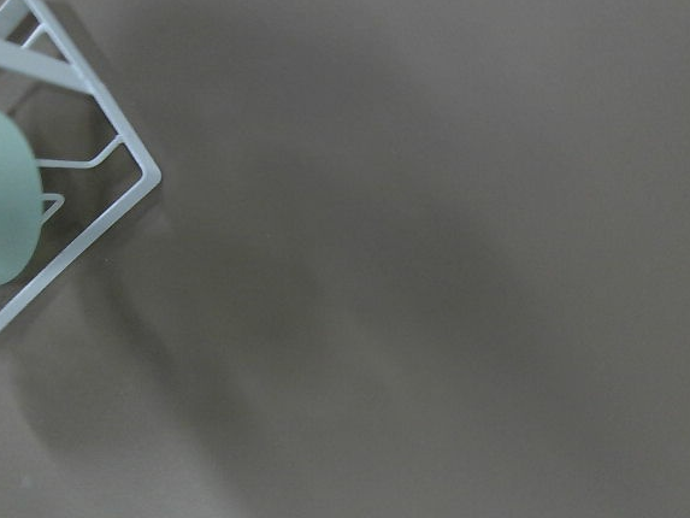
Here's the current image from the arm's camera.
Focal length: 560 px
Prompt: So how far away from us is pixel [230, 90] in this picture?
Response: Approx. 11.4in.

Prompt: From pixel [534, 313], how far is pixel [228, 66]?
Response: Approx. 7.7in.

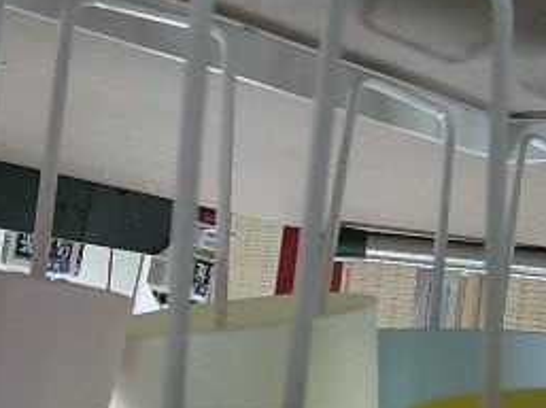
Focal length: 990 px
Prompt: So how far away from us is pixel [258, 398] in this picture?
Response: Approx. 8.4in.

Prompt: From pixel [298, 355], how far is pixel [66, 9]?
Response: Approx. 4.2in.

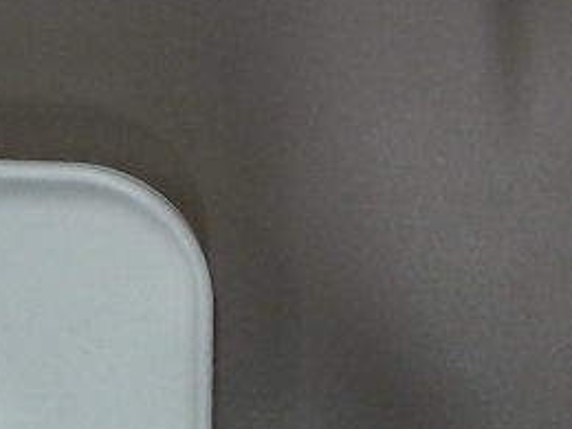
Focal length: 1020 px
Prompt: So how far away from us is pixel [518, 218] in this picture?
Response: Approx. 10.2in.

Prompt: From pixel [97, 183], how far is pixel [51, 399]?
Response: Approx. 2.5in.

